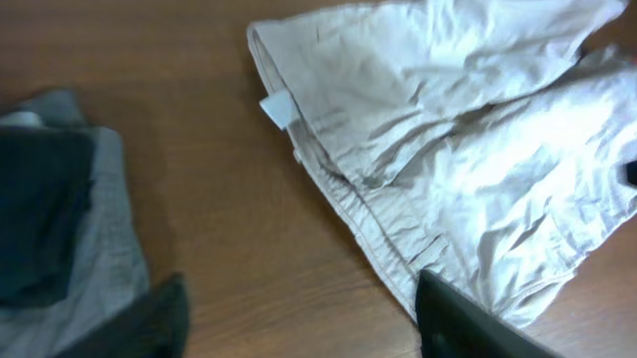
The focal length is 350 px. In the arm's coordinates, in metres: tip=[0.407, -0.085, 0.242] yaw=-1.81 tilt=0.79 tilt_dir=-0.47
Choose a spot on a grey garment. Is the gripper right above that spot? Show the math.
Grey garment: pixel (14, 333)
Going straight down, the gripper lands at: (242, 280)
Gap right in the picture ≈ -0.155 m
Gap up in the picture ≈ -0.037 m
Picture right, in the arm's axes = (cos(yaw), sin(yaw)) = (cos(-1.81), sin(-1.81)) = (-0.237, -0.972)
Picture up, in the arm's axes = (-sin(yaw), cos(yaw)) = (0.972, -0.237)
Move = gap right · picture right + gap up · picture up = -0.155 · (-0.237, -0.972) + (-0.037) · (0.972, -0.237) = (0.001, 0.159) m
Target = tip + move = (0.407, -0.085) + (0.001, 0.159) = (0.408, 0.074) m
Distance to move = √(0.001² + 0.159²) = 0.159 m
Lined up (within 0.02 m)? 0.159 ≥ 0.02, so no
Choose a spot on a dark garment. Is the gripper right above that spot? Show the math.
Dark garment: pixel (29, 163)
Going straight down, the gripper lands at: (242, 280)
Gap right in the picture ≈ -0.164 m
Gap up in the picture ≈ 0.078 m
Picture right, in the arm's axes = (cos(yaw), sin(yaw)) = (cos(-1.81), sin(-1.81)) = (-0.237, -0.972)
Picture up, in the arm's axes = (-sin(yaw), cos(yaw)) = (0.972, -0.237)
Move = gap right · picture right + gap up · picture up = -0.164 · (-0.237, -0.972) + 0.078 · (0.972, -0.237) = (0.115, 0.141) m
Target = tip + move = (0.407, -0.085) + (0.115, 0.141) = (0.522, 0.056) m
Distance to move = √(0.115² + 0.141²) = 0.182 m
Lined up (within 0.02 m)? 0.182 ≥ 0.02, so no
